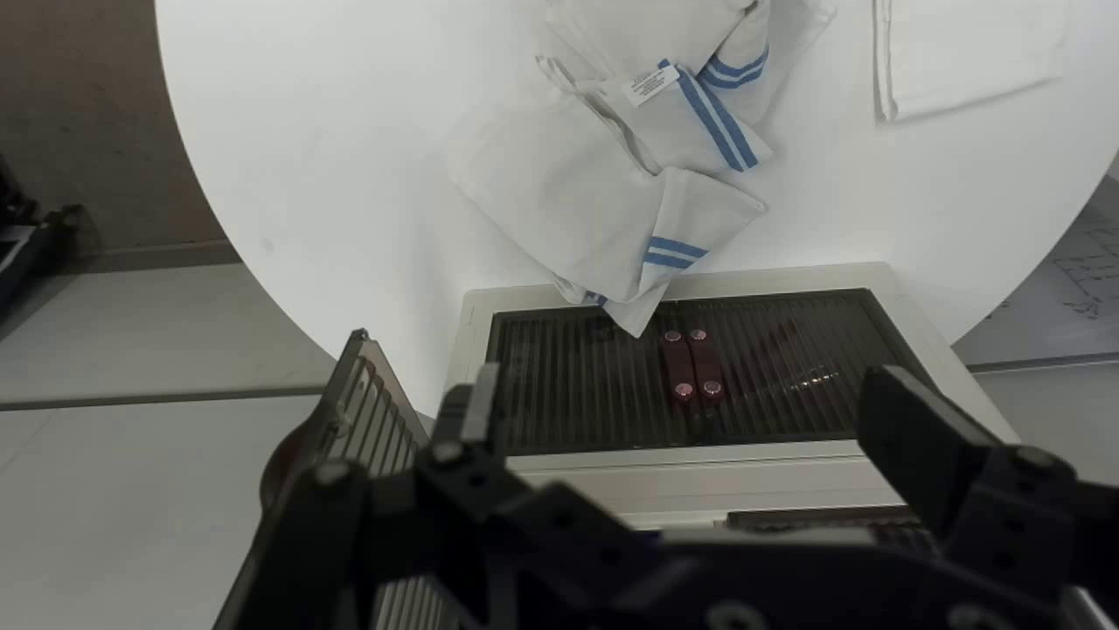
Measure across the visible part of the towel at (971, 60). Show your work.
Real span ≈ 15.7 cm
Edges: (876, 60), (1059, 60)
Span in pixels = 1059 - 876 = 183 px
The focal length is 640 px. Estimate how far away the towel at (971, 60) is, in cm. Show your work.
Depth = focal length * real span / span in pixels = 640 * 15.7 / 183 = 54.9 cm
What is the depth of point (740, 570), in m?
0.09
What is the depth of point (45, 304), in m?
1.66
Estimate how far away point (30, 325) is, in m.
1.59
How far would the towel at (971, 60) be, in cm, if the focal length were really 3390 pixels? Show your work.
Depth = focal length * real span / span in pixels = 3390 * 15.7 / 183 = 290.8 cm
